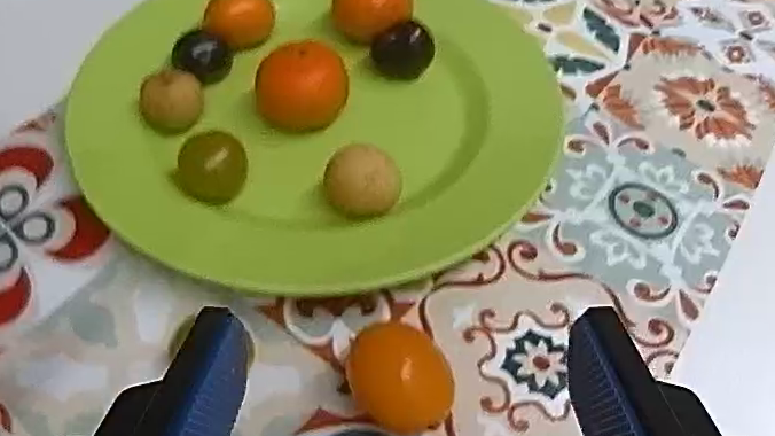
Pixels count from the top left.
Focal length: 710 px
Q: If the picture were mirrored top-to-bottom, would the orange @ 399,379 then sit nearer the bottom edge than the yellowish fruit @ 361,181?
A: no
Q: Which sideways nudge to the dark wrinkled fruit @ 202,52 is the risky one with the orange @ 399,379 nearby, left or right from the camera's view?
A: right
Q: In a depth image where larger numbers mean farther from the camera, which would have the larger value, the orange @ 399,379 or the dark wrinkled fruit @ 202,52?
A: the dark wrinkled fruit
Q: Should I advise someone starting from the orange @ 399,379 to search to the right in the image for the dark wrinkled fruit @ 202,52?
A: no
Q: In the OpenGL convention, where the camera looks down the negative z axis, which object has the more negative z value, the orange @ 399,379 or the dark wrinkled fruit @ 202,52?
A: the dark wrinkled fruit
